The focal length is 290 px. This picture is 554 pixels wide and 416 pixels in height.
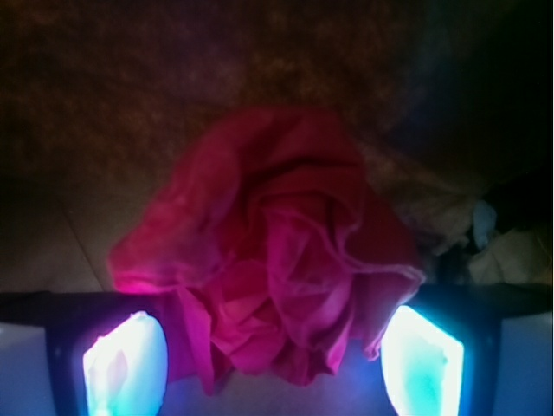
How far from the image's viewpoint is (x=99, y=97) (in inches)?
2.66

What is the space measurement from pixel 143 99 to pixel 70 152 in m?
0.027

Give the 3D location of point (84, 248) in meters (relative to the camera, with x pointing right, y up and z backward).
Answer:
(-0.049, -0.010, -0.076)

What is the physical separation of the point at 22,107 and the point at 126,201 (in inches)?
1.38

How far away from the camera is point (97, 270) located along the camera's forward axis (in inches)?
2.89

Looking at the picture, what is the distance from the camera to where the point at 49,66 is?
0.202 feet

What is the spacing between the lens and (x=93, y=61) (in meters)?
0.061

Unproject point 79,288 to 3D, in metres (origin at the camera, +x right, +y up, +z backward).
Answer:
(-0.048, -0.020, -0.071)

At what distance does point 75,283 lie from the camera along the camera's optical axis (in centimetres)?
7.2

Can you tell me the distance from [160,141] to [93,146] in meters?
0.019

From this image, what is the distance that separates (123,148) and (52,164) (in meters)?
0.021

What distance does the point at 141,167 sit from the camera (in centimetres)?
7.9

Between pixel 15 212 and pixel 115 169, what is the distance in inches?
1.26

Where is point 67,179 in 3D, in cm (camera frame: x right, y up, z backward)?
(-5.6, 0.9, -7.8)

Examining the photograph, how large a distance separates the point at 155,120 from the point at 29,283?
5.4 centimetres

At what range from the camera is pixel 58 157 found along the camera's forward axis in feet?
0.247

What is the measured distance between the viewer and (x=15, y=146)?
7.2 cm

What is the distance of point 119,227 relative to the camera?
0.079 metres
